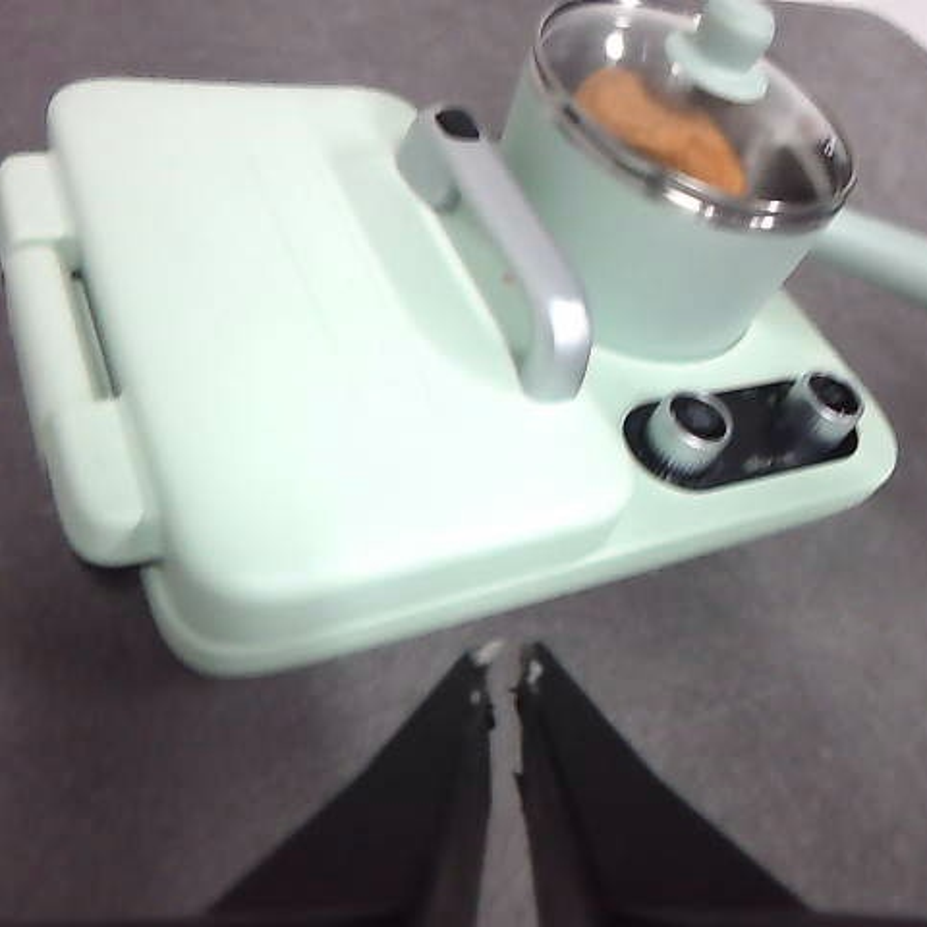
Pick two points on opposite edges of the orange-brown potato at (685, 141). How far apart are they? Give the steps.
Real size: about 8.1 cm
Endpoints: (585, 81), (744, 176)
Size in the image = sqrt((744 - 585)^2 + (176 - 81)^2) = 185 px
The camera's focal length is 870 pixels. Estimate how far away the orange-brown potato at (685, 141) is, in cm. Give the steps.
Depth = focal length * real size / size in the image = 870 * 8.1 / 185 = 38.1 cm
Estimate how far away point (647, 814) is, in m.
0.079
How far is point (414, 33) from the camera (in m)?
0.626
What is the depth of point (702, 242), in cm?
35.8
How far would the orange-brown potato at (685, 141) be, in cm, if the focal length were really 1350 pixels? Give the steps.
Depth = focal length * real size / size in the image = 1350 * 8.1 / 185 = 59.1 cm
